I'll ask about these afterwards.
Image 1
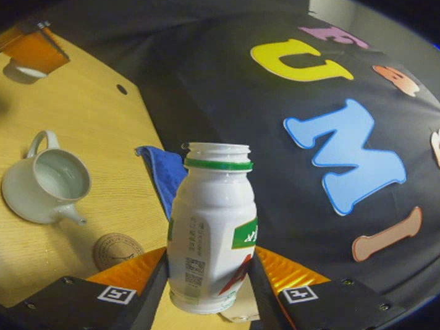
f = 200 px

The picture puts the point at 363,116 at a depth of 483 mm.
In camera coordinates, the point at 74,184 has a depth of 145 mm.
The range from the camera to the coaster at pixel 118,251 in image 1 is 190 mm.
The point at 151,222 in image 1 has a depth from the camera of 288 mm.
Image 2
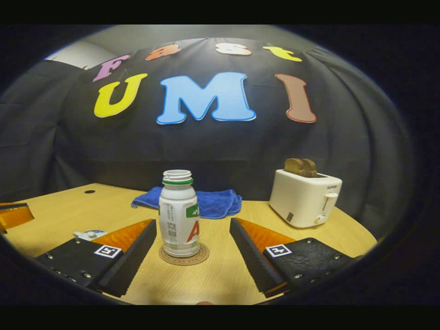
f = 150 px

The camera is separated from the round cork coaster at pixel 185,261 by 183 mm.
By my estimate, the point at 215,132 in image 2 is 508 mm from the camera.
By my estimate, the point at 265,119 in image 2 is 489 mm from the camera.
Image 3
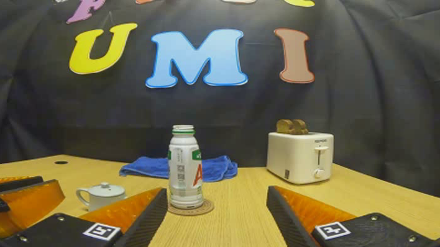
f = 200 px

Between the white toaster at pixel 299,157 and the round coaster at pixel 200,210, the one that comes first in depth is the round coaster.
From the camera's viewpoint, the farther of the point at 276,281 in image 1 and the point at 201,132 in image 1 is the point at 201,132 in image 1.
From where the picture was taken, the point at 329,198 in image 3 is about 342 mm away.
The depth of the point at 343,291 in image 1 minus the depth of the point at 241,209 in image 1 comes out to -41 mm.
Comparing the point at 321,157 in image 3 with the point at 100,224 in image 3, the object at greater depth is the point at 321,157 in image 3.
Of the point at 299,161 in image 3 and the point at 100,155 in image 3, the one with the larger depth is the point at 100,155 in image 3.
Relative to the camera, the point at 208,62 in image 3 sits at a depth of 690 mm.
